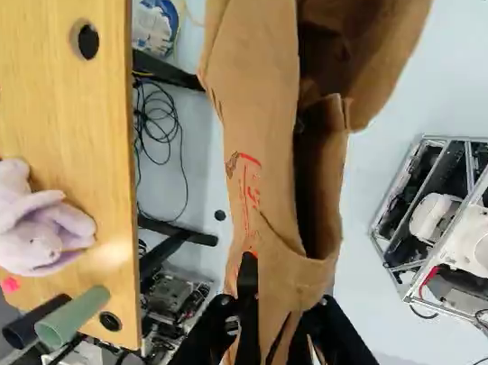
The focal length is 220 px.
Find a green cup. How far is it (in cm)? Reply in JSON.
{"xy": [61, 324], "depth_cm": 53.5}
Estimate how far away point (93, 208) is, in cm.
59.5
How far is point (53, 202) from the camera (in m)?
0.54
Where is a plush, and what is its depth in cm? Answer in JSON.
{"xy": [37, 232], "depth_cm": 48.7}
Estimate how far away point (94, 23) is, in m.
0.44
